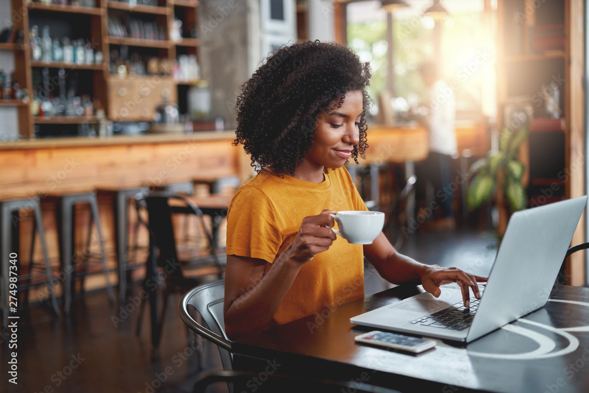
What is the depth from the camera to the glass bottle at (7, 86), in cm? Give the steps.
Opposite edges: (6, 73), (6, 99)
Real size across the line of sight ≈ 25.1 cm
Apparent size = 99 - 73 = 26 px
Focal length ≈ 610 px
Depth = focal length * real size / apparent size = 610 * 25.1 / 26 = 588.9 cm
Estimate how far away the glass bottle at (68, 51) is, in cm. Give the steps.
Opposite edges: (67, 37), (69, 63)
Real size across the line of sight ≈ 26.9 cm
Apparent size = sqrt((69 - 67)^2 + (63 - 37)^2) = 26 px
Depth = focal length * real size / apparent size = 610 * 26.9 / 26 = 631.1 cm
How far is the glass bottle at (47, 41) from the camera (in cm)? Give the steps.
Opposite edges: (46, 25), (47, 61)
Real size across the line of sight ≈ 36.7 cm
Apparent size = sqrt((47 - 46)^2 + (61 - 25)^2) = 36 px
Depth = focal length * real size / apparent size = 610 * 36.7 / 36 = 621.9 cm
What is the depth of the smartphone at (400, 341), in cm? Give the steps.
Opposite edges: (356, 336), (432, 348)
Real size across the line of sight ≈ 12.3 cm
Apparent size = sqrt((432 - 356)^2 + (348 - 336)^2) = 77 px
Depth = focal length * real size / apparent size = 610 * 12.3 / 77 = 97.4 cm
